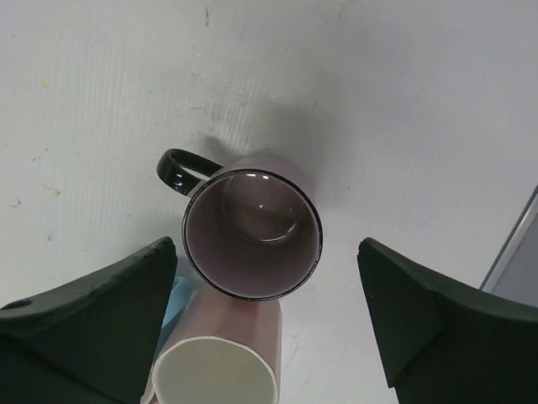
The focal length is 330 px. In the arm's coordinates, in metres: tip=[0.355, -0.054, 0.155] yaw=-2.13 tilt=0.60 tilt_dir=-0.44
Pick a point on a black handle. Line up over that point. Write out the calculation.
Black handle: pixel (172, 164)
Going straight down, the gripper lands at: (281, 181)
Offset right in the picture ≈ -0.066 m
Offset up in the picture ≈ 0.025 m
Picture right, in the arm's axes = (cos(yaw), sin(yaw)) = (cos(-2.13), sin(-2.13)) = (-0.531, -0.848)
Picture up, in the arm's axes = (-sin(yaw), cos(yaw)) = (0.848, -0.531)
Move = offset right × picture right + offset up × picture up = -0.066 × (-0.531, -0.848) + 0.025 × (0.848, -0.531) = (0.056, 0.043) m
Target = tip + move = (0.355, -0.054) + (0.056, 0.043) = (0.411, -0.011) m
Distance to move = √(0.056² + 0.043²) = 0.071 m
Lined up before moving (within 0.02 m)? 0.071 ≥ 0.02, so no
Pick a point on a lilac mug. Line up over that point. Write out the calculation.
Lilac mug: pixel (253, 235)
Going straight down, the gripper lands at: (281, 181)
Offset right in the picture ≈ -0.024 m
Offset up in the picture ≈ -0.050 m
Picture right, in the arm's axes = (cos(yaw), sin(yaw)) = (cos(-2.13), sin(-2.13)) = (-0.531, -0.848)
Picture up, in the arm's axes = (-sin(yaw), cos(yaw)) = (0.848, -0.531)
Move = offset right × picture right + offset up × picture up = -0.024 × (-0.531, -0.848) + (-0.050) × (0.848, -0.531) = (-0.030, 0.047) m
Target = tip + move = (0.355, -0.054) + (-0.030, 0.047) = (0.325, -0.007) m
Distance to move = √((-0.030)² + 0.047²) = 0.056 m
Lined up before moving (within 0.02 m)? 0.056 ≥ 0.02, so no
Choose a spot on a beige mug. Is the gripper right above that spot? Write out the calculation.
Beige mug: pixel (219, 357)
Going straight down, the gripper lands at: (281, 181)
Offset right in the picture ≈ -0.033 m
Offset up in the picture ≈ -0.094 m
Picture right, in the arm's axes = (cos(yaw), sin(yaw)) = (cos(-2.13), sin(-2.13)) = (-0.531, -0.848)
Picture up, in the arm's axes = (-sin(yaw), cos(yaw)) = (0.848, -0.531)
Move = offset right × picture right + offset up × picture up = -0.033 × (-0.531, -0.848) + (-0.094) × (0.848, -0.531) = (-0.062, 0.078) m
Target = tip + move = (0.355, -0.054) + (-0.062, 0.078) = (0.293, 0.024) m
Distance to move = √((-0.062)² + 0.078²) = 0.100 m
Lined up (within 0.02 m)? 0.100 ≥ 0.02, so no
